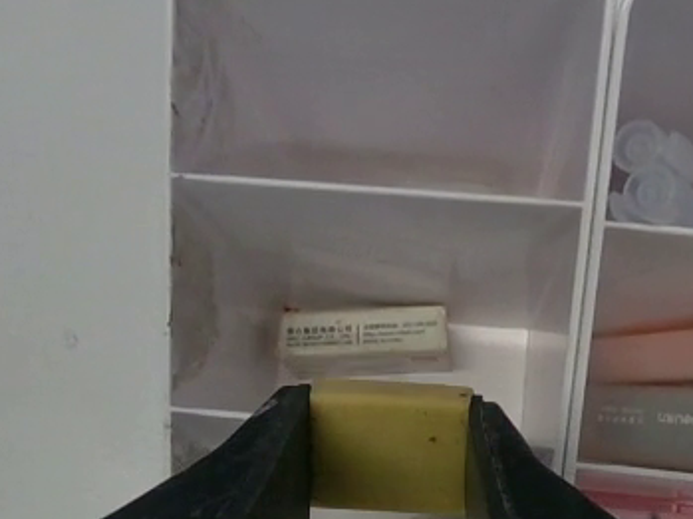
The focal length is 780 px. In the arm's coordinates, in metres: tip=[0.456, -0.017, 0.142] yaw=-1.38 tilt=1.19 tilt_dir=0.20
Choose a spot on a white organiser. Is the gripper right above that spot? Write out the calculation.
White organiser: pixel (382, 64)
Spot straight below the gripper: (389, 416)
Error right in the image ≈ -0.006 m
Error up in the image ≈ 0.097 m
Image right, in the arm's axes = (cos(yaw), sin(yaw)) = (cos(-1.38), sin(-1.38)) = (0.190, -0.982)
Image up, in the arm's axes = (-sin(yaw), cos(yaw)) = (0.982, 0.190)
Move = error right * image right + error up * image up = -0.006 * (0.190, -0.982) + 0.097 * (0.982, 0.190) = (0.094, 0.024) m
Target = tip + move = (0.456, -0.017) + (0.094, 0.024) = (0.550, 0.007) m
Distance to move = sqrt(0.094^2 + 0.024^2) = 0.097 m
Lined up (within 0.02 m)? 0.097 >= 0.02, so no
